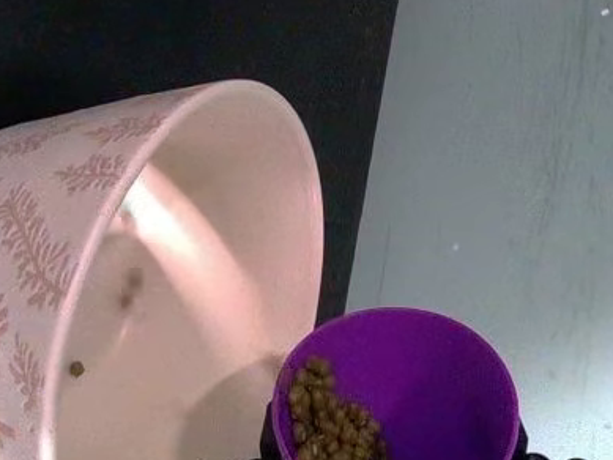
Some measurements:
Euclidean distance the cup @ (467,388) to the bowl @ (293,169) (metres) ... 0.094
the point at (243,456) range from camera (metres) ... 0.214
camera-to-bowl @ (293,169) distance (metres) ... 0.214
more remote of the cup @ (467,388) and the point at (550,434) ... point at (550,434)
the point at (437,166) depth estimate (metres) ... 0.806
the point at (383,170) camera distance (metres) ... 0.833
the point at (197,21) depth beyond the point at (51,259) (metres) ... 0.147
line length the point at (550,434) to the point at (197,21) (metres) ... 0.670
